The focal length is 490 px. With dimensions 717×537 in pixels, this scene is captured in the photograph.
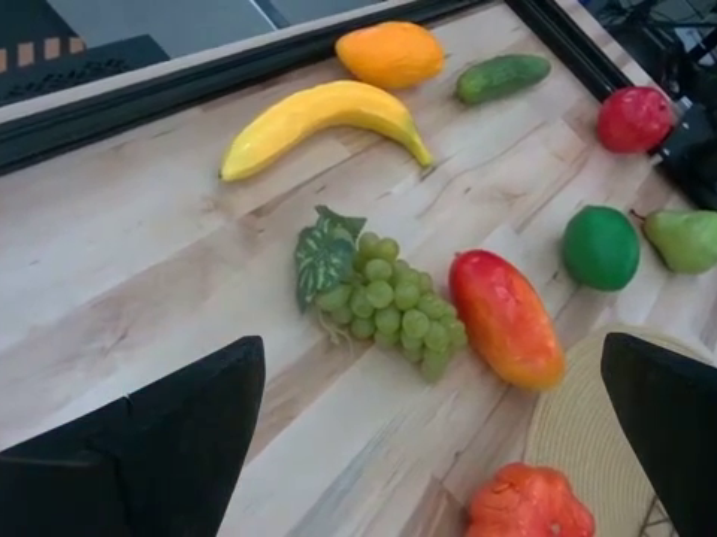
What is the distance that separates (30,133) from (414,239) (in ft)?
0.90

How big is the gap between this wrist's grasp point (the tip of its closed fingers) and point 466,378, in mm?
274

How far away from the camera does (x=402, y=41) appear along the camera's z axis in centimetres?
44.7

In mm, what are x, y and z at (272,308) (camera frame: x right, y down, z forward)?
(-58, 27, 332)

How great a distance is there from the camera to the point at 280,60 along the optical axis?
1.388ft

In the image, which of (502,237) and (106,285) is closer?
(106,285)

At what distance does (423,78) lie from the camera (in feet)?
1.56

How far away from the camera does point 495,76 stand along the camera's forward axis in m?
0.51

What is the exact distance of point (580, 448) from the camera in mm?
375

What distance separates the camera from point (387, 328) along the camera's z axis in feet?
1.07

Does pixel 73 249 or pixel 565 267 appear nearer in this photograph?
pixel 73 249

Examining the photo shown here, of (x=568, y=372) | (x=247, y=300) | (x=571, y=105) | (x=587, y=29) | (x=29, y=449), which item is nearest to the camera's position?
(x=29, y=449)

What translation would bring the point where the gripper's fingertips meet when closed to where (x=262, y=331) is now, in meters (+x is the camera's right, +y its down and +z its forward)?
(-0.080, 0.021, 0.214)

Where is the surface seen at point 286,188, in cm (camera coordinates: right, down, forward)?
(-5.5, -6.2, 38.1)

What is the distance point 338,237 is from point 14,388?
20.0 centimetres

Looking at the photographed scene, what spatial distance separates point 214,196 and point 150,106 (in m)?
0.08

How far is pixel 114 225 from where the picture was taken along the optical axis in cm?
31.6

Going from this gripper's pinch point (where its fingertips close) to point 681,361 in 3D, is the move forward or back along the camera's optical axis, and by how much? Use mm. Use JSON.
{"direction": "back", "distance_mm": 24}

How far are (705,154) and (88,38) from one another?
152.0 cm

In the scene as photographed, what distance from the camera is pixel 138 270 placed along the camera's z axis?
309 mm

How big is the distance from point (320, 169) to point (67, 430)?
0.35 meters

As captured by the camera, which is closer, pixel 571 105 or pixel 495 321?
pixel 495 321

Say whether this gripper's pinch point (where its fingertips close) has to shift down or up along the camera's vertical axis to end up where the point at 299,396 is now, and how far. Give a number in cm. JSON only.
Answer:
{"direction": "down", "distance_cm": 6.2}

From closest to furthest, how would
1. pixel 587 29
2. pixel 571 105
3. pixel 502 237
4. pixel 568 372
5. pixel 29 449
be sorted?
pixel 29 449 → pixel 568 372 → pixel 502 237 → pixel 571 105 → pixel 587 29

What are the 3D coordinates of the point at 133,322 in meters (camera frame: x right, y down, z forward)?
(-0.133, 0.032, 0.295)

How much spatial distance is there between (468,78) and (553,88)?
0.18 metres

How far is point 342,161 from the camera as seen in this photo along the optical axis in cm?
41.6
